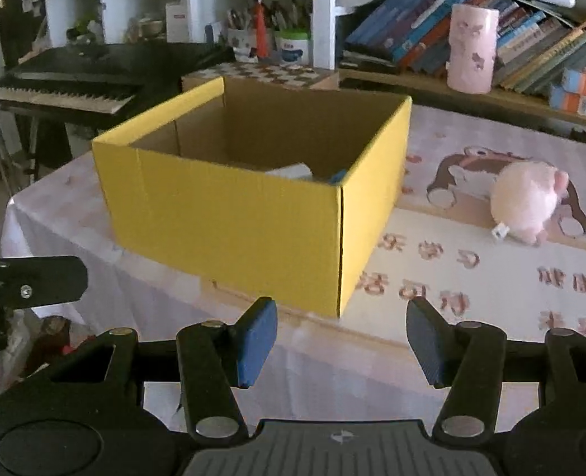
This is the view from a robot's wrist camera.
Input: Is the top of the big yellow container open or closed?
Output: open
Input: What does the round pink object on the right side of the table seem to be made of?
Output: It seems to be made of soft, plush fabric.
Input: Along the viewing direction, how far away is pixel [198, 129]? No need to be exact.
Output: approx. 48 centimetres
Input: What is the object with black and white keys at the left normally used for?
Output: playing music
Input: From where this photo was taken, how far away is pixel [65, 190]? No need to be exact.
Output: approx. 51 centimetres
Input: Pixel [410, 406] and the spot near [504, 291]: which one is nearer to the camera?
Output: pixel [410, 406]
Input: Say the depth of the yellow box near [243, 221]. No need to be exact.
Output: approx. 30 centimetres
